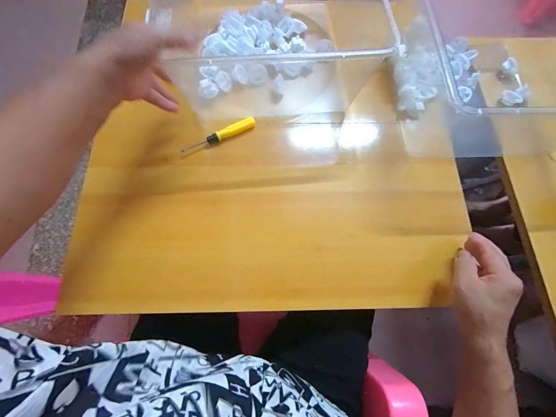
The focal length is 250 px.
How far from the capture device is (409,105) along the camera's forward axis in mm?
428

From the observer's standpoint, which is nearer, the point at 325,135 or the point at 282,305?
the point at 282,305

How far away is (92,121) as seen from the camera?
0.253 m

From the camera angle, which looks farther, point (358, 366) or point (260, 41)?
point (260, 41)

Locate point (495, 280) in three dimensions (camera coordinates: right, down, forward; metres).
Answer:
(0.247, 0.082, 0.288)

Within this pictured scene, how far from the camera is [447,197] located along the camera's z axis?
0.409 metres

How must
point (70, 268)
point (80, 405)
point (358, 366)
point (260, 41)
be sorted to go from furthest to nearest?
point (260, 41) → point (358, 366) → point (70, 268) → point (80, 405)

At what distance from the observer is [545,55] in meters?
0.505

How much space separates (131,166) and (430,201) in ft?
1.586

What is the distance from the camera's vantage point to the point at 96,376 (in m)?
0.211

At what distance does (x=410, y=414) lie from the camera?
315 millimetres

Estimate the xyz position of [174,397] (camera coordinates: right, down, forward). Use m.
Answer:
(-0.085, 0.157, 0.209)

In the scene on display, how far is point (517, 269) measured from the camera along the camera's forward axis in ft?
1.330

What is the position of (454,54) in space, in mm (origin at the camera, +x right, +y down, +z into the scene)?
(329, -286, 472)

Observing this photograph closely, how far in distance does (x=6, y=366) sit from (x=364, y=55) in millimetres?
423

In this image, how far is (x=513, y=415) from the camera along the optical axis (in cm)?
25.9

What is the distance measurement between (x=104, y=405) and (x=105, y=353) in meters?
0.040

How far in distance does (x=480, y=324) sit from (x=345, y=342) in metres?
0.225

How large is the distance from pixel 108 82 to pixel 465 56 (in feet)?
1.871

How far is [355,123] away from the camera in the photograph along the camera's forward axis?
439mm

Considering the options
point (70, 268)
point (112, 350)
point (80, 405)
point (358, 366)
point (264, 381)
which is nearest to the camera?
point (80, 405)

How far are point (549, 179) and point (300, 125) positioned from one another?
436 mm
